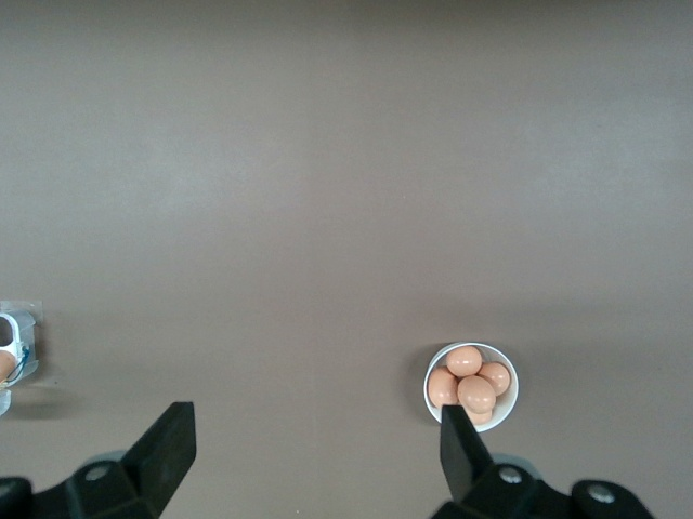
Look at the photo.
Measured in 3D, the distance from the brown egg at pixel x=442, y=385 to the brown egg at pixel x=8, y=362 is fifty-six centimetres.
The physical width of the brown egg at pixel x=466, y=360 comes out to four centimetres.
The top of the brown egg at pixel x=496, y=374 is five centimetres above the tabletop.
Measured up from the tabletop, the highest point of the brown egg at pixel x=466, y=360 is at four centimetres.
